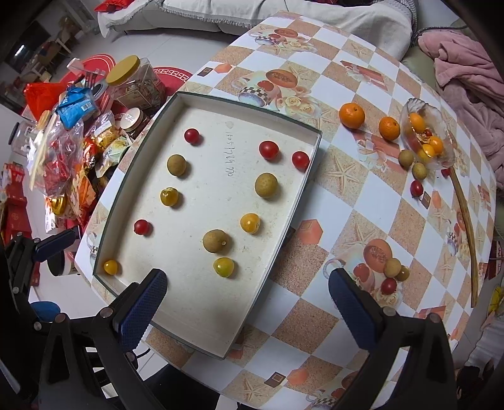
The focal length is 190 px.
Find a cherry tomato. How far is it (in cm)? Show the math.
Location: (268, 148)
Endpoints: (260, 142), (276, 156)
Span in the image = sqrt((276 - 260)^2 + (156 - 142)^2) = 21 px
Physical span: about 2.4 cm
Depth = focal length * physical span / span in the image = 190 * 2.4 / 21 = 21.7 cm
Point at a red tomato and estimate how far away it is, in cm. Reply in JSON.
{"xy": [191, 136], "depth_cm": 22.9}
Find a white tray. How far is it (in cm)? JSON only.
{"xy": [203, 309], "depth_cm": 21.4}
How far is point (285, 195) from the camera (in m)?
0.225
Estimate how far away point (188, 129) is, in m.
0.228
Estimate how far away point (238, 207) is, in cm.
22.6
